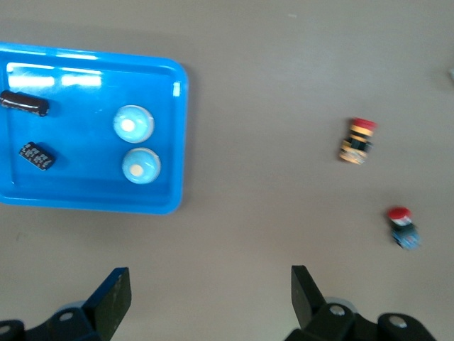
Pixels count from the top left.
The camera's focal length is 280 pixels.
The tray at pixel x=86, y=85 lies at roughly 46 cm from the camera.
Aligning the TCP with the tray requires a shift to the left.
